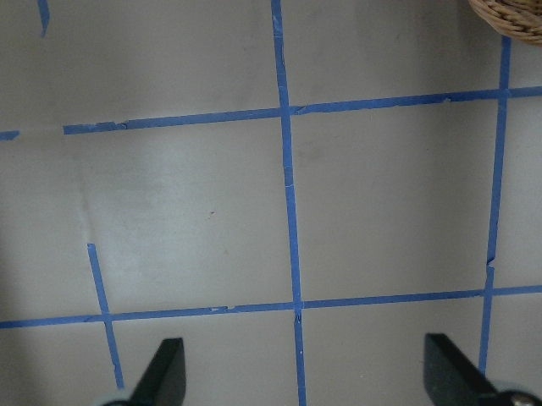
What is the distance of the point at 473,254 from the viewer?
475 mm

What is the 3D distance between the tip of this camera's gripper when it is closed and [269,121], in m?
0.312

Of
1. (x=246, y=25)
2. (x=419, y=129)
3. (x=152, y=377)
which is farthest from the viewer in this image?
(x=419, y=129)

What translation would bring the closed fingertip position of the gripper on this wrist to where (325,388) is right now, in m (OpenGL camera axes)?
(0.059, -0.193, -0.370)

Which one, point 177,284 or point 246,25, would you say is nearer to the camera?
point 246,25

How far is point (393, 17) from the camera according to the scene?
0.404 meters

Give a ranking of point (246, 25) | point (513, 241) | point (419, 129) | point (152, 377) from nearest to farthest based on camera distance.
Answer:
1. point (152, 377)
2. point (246, 25)
3. point (419, 129)
4. point (513, 241)

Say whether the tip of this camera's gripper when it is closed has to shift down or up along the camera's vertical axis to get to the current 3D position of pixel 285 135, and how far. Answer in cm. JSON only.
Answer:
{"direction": "up", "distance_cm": 13.3}

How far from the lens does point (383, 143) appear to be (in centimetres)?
43.9

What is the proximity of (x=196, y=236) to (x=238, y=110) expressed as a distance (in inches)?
6.20

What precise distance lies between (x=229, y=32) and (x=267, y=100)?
79 millimetres

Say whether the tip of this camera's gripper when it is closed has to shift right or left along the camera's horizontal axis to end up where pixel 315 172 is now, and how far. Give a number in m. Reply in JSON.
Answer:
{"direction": "right", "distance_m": 0.037}

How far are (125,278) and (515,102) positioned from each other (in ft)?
1.621

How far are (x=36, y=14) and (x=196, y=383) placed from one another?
1.575 feet

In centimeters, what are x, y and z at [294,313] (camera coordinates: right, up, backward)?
(2.7, -14.0, -50.0)

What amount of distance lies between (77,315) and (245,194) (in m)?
0.273

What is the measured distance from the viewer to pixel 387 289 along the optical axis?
488 mm

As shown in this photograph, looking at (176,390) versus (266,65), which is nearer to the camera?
(176,390)

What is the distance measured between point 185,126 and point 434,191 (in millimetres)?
293

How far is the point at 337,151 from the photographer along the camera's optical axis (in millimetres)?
443

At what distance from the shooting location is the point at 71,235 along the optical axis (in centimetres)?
47.5

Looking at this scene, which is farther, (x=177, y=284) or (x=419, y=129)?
(x=177, y=284)

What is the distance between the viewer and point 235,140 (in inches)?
17.36

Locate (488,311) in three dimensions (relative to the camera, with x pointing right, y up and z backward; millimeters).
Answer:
(272, -137, -495)

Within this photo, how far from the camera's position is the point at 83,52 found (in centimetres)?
41.8

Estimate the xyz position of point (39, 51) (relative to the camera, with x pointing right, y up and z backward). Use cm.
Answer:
(-24.9, 16.3, -41.9)

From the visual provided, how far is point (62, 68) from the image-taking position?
1.389 feet
